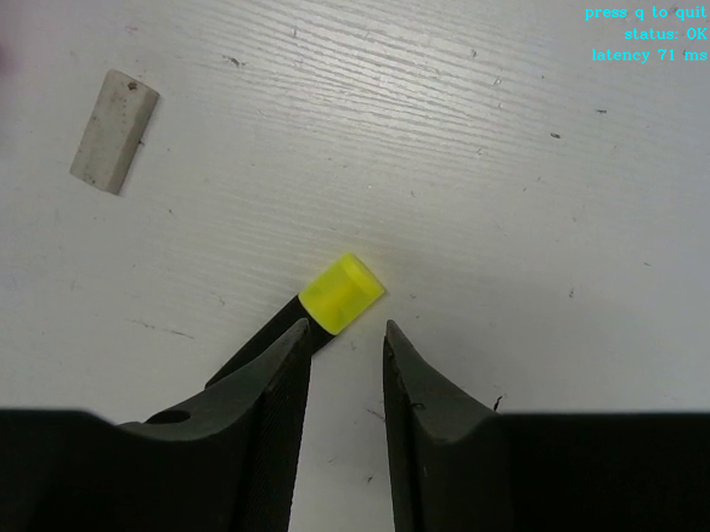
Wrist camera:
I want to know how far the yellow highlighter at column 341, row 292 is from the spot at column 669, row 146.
162 mm
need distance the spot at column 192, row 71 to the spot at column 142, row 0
39 mm
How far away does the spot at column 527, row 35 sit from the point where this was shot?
208 mm
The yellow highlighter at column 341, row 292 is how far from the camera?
224 mm
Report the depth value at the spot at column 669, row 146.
209 mm
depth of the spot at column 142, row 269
247 mm
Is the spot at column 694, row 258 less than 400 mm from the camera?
yes
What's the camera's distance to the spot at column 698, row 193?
210 mm
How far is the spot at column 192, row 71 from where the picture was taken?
227 mm
